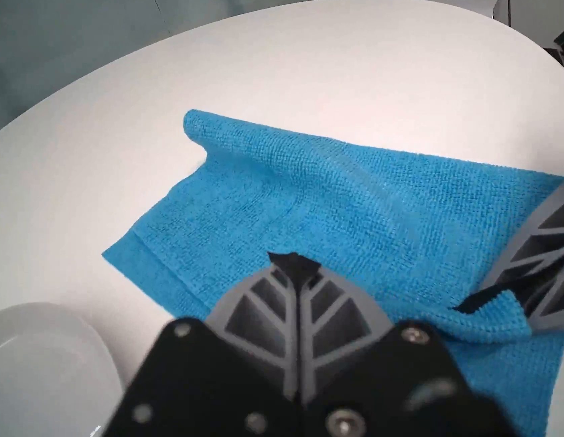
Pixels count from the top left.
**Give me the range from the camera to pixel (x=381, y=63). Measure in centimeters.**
29.0

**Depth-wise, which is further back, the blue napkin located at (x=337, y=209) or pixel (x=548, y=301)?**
blue napkin located at (x=337, y=209)

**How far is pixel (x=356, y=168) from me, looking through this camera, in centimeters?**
17.7

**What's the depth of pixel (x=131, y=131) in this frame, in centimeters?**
34.3

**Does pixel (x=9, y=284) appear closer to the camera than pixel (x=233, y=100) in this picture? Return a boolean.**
True

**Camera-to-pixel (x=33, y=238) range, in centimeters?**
24.8

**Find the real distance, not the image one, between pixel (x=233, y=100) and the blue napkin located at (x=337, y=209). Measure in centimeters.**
21.0

